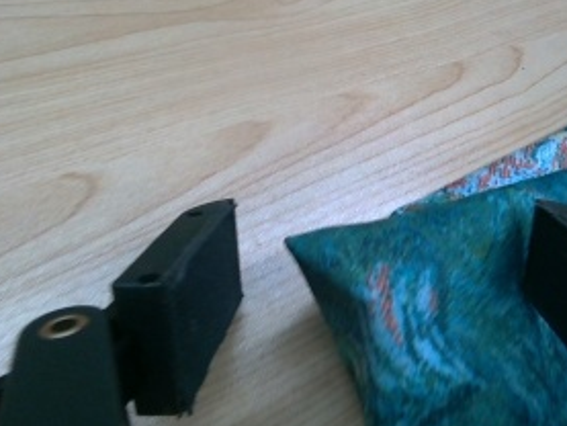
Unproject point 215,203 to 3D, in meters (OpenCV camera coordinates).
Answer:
(-0.014, -0.002, 0.096)

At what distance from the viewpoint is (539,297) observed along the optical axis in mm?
85

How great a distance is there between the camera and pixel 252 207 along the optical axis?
0.124m

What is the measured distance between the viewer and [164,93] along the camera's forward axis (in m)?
0.141

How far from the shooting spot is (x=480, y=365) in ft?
0.268

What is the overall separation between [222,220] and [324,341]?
4.2cm

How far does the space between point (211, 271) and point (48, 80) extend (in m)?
0.094

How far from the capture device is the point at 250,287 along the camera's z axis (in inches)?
4.43

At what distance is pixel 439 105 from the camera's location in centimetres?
15.2

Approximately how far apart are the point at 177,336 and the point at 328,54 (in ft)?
0.402

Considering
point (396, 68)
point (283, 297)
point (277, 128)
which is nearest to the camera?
point (283, 297)

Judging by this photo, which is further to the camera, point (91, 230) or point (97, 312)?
point (91, 230)

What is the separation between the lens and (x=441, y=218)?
3.69 inches

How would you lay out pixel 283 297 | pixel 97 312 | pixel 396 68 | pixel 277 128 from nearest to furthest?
pixel 97 312, pixel 283 297, pixel 277 128, pixel 396 68

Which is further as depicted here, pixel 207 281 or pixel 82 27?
pixel 82 27

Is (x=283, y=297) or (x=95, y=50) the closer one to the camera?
(x=283, y=297)

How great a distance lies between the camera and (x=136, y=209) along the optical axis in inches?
4.74

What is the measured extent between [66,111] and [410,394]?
118 millimetres

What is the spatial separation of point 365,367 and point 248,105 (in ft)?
0.300

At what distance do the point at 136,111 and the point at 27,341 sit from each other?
0.284ft

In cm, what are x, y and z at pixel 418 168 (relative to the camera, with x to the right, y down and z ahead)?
(4.3, -1.4, 13.7)

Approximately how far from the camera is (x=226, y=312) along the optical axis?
94 mm

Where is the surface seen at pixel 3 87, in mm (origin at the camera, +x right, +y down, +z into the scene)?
(-79, -36, 136)
